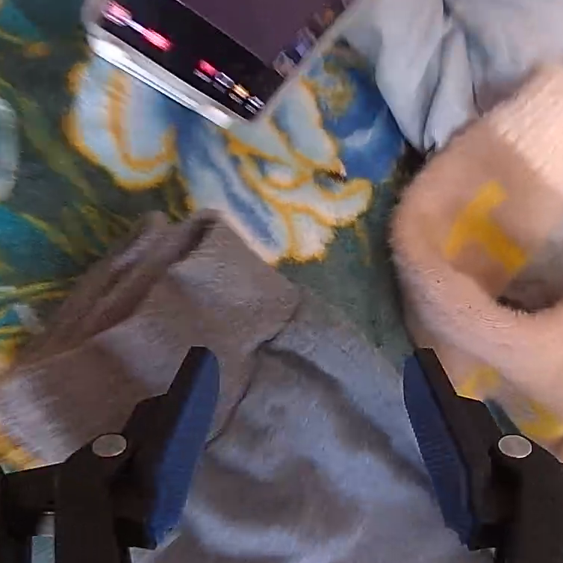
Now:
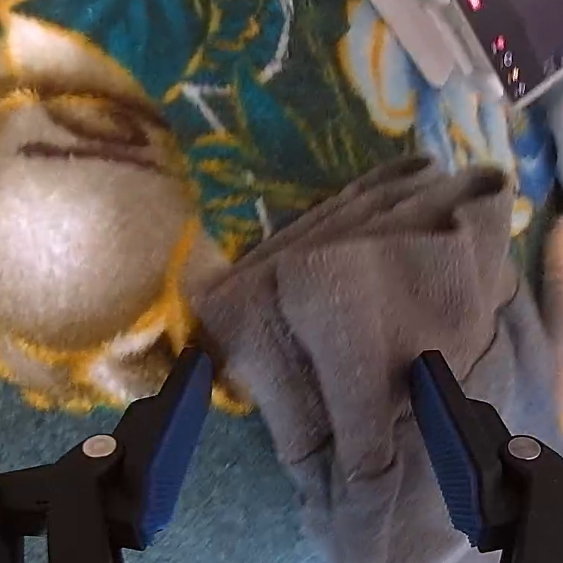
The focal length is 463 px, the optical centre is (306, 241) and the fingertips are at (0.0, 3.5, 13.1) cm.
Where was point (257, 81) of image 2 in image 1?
out of view
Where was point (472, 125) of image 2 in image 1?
[258, 130]
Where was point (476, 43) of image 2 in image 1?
[178, 80]
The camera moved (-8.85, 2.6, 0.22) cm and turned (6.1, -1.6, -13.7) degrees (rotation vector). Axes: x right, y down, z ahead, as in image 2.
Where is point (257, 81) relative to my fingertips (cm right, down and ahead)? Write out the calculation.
Match in image 1: out of view, so can't triangulate
Depth ~ 14.0 cm
Right of the camera ~ -1.6 cm
Down from the camera ~ -5.1 cm
From the fingertips = (right, down, depth) - fingertips = (-1.6, -5.1, 14.0) - (0.0, 3.5, 13.1) = (-1.6, -8.6, 0.9) cm
Would closing now pinch that exact spot? no
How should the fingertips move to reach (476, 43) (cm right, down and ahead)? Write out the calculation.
Match in image 1: (178, 80)
Lens distortion: too large to triangulate
Depth ~ 15.1 cm
Right of the camera ~ 6.3 cm
Down from the camera ~ -7.3 cm
From the fingertips = (right, down, depth) - fingertips = (6.3, -7.3, 15.1) - (0.0, 3.5, 13.1) = (6.3, -10.8, 2.0) cm
Would closing now pinch that exact spot? no
